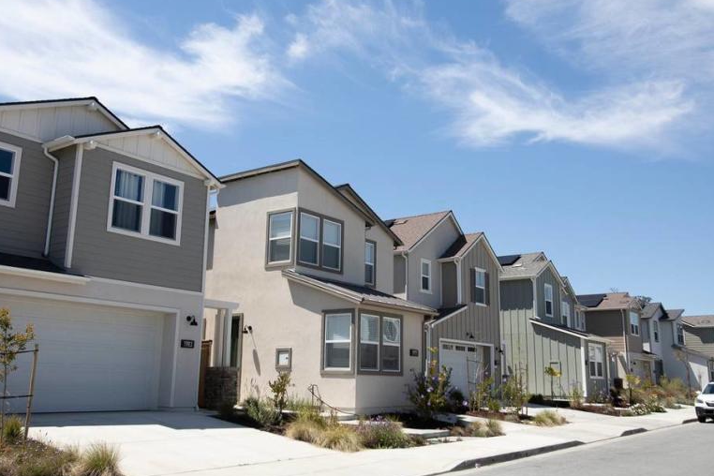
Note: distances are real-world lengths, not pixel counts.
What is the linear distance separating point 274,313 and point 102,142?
7.43m

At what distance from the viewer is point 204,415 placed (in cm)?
1705

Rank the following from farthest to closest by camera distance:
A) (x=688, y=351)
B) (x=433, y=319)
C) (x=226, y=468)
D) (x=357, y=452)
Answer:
1. (x=688, y=351)
2. (x=433, y=319)
3. (x=357, y=452)
4. (x=226, y=468)

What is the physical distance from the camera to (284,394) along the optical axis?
57.2ft

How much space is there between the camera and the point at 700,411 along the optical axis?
2581 centimetres

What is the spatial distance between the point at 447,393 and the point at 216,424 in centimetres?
981

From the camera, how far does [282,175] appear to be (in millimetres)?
21436

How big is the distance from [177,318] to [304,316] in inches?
158

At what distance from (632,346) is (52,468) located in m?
41.4

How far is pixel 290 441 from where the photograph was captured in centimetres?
1457

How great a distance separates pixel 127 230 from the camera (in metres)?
16.8

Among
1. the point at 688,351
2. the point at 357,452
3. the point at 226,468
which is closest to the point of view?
the point at 226,468

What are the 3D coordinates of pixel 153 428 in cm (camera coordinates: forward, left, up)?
(1417, 425, -398)

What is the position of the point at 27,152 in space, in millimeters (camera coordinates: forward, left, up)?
(15868, 7779, 2023)

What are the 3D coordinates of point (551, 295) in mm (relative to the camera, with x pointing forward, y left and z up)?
(35488, -10037, -2975)

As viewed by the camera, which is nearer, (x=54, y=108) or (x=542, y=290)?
(x=54, y=108)

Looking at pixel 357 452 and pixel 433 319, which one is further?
pixel 433 319

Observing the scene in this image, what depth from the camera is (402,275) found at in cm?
2692

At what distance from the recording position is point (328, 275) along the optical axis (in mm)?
21726

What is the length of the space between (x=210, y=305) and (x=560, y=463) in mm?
10404

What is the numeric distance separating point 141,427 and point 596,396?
76.9 ft

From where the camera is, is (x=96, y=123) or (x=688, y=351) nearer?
(x=96, y=123)

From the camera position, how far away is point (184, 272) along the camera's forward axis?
17961mm
